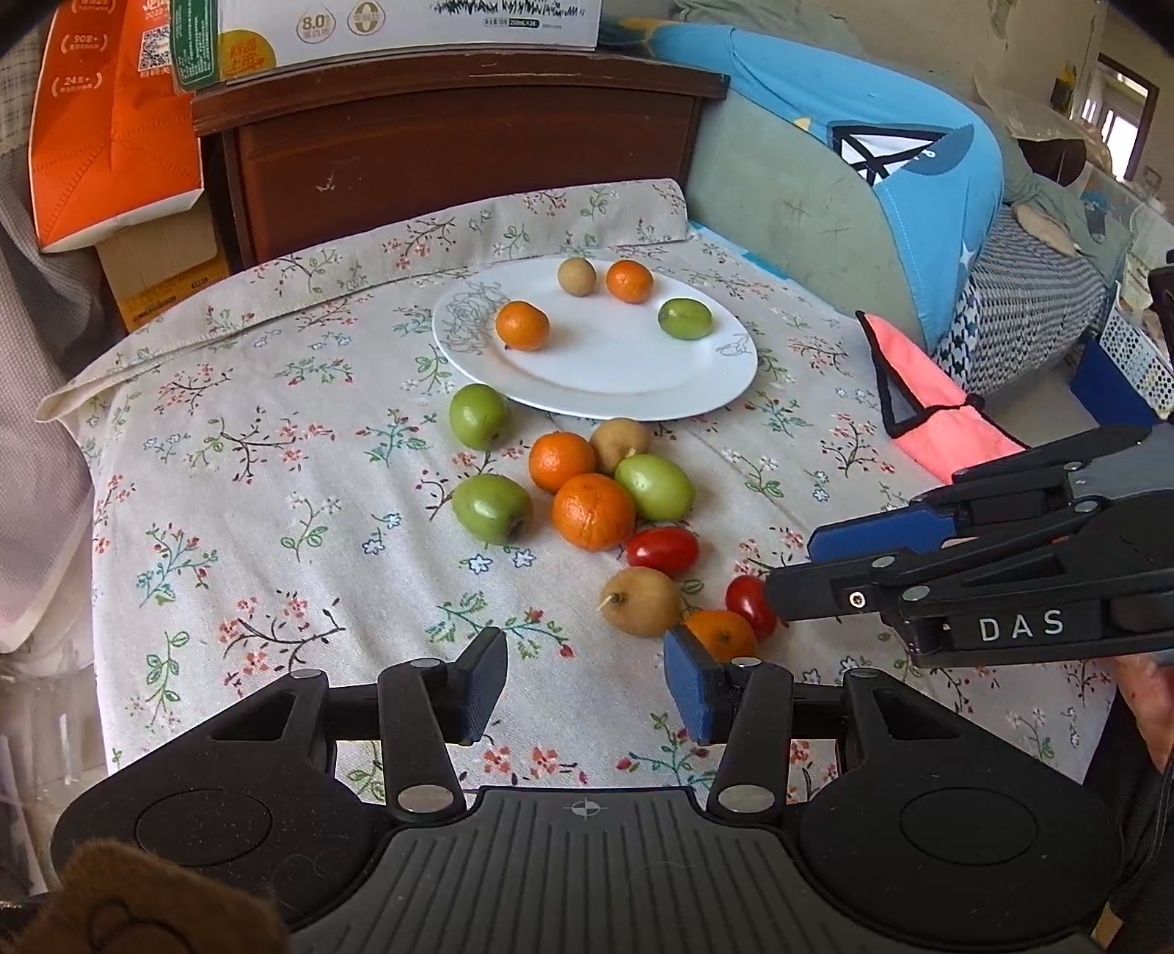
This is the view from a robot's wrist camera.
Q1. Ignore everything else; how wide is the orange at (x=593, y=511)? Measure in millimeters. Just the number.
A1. 33

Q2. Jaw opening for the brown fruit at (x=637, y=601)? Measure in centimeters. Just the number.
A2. 3

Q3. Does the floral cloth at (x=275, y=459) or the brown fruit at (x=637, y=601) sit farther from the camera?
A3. floral cloth

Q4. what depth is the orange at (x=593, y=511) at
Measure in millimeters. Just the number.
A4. 215

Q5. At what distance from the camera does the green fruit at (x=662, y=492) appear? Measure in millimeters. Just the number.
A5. 230

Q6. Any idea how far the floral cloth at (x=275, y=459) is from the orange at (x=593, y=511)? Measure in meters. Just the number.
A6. 0.17

